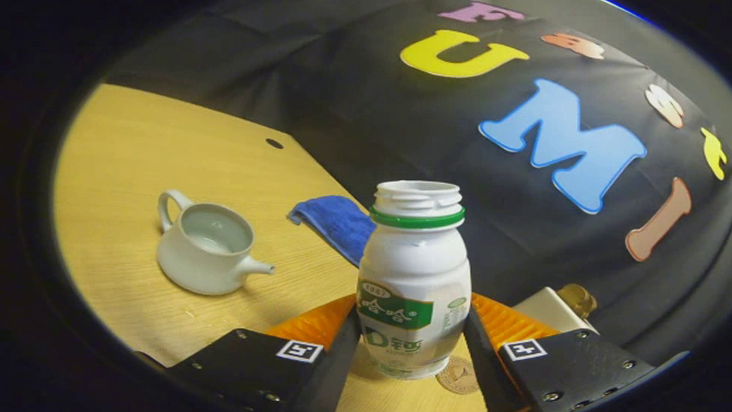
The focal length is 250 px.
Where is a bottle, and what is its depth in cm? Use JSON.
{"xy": [414, 291], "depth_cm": 10.0}
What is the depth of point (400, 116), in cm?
58.3
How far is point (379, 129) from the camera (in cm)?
61.3
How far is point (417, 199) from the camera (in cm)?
9.5
